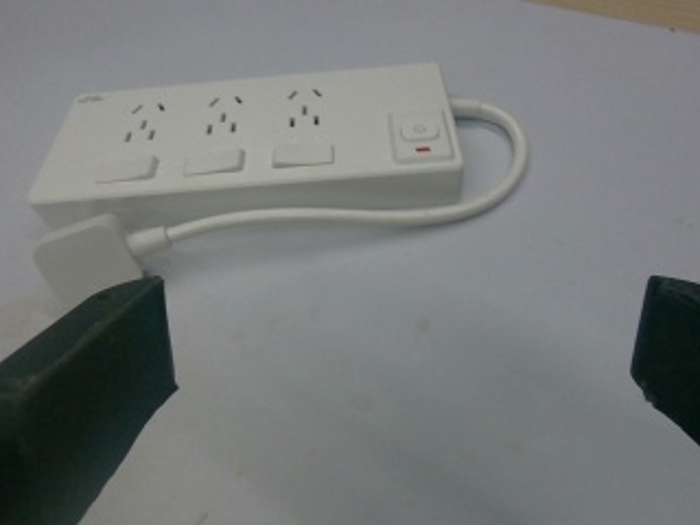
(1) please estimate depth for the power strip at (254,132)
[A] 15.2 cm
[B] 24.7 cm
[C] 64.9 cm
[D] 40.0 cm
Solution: B
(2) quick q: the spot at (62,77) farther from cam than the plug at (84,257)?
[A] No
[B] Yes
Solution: B
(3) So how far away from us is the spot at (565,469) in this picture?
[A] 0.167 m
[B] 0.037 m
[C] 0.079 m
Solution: A
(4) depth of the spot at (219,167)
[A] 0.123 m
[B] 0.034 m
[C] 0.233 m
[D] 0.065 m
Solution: C
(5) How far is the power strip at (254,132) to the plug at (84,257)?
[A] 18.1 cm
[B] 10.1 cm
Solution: B
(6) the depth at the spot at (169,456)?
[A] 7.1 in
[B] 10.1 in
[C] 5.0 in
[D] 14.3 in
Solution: A
